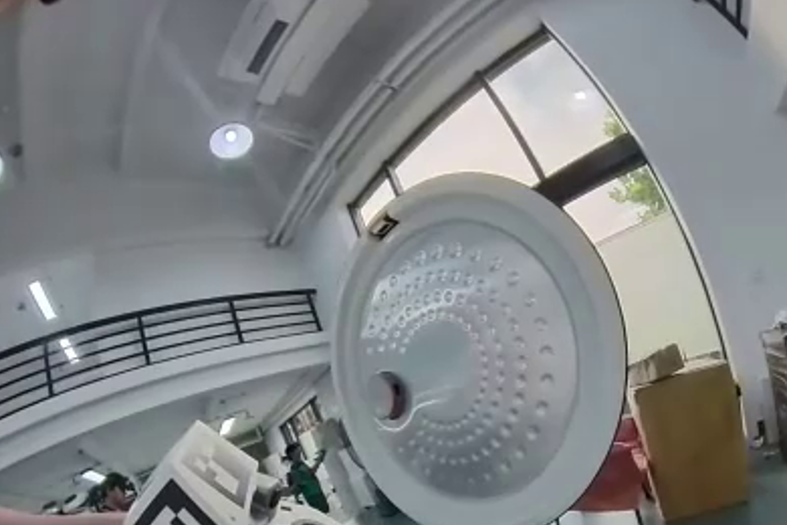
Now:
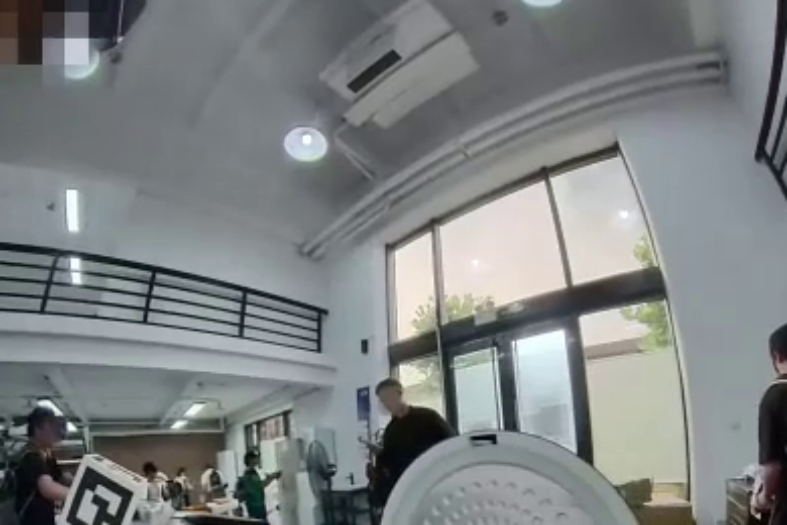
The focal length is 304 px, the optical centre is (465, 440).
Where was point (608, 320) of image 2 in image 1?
[594, 201]
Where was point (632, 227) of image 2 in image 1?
[593, 105]
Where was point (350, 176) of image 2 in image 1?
[288, 154]
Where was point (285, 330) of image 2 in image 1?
[280, 321]
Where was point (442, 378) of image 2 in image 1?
hidden
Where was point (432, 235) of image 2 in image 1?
[389, 179]
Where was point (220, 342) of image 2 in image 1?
[223, 354]
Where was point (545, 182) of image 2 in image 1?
[485, 88]
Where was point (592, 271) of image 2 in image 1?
[562, 158]
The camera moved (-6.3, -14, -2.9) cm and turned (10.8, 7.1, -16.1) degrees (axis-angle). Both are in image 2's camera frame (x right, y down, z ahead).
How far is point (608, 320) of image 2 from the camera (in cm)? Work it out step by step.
Match in image 1: (594, 201)
Lens distortion: too large to triangulate
Estimated depth ≈ 277.8 cm
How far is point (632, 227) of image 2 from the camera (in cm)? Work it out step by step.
Match in image 1: (593, 105)
Lens distortion: too large to triangulate
Estimated depth ≈ 253.3 cm
